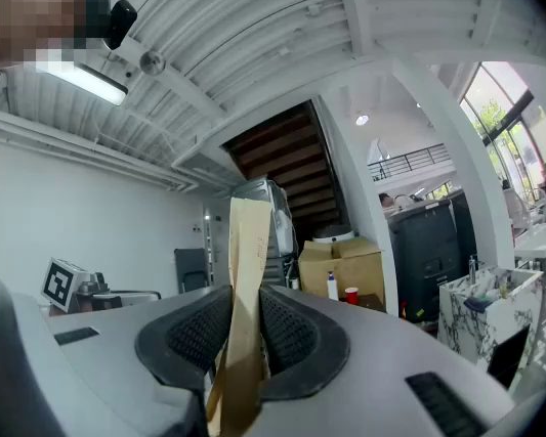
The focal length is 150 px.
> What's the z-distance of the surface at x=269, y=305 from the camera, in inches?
~3.7in
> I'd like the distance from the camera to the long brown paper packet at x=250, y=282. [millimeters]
~106mm
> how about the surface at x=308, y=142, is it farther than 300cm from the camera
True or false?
false
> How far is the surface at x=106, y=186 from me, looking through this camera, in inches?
~56.8in
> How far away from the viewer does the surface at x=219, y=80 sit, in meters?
~1.182m
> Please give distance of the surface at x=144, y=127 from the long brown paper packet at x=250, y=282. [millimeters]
~2388mm
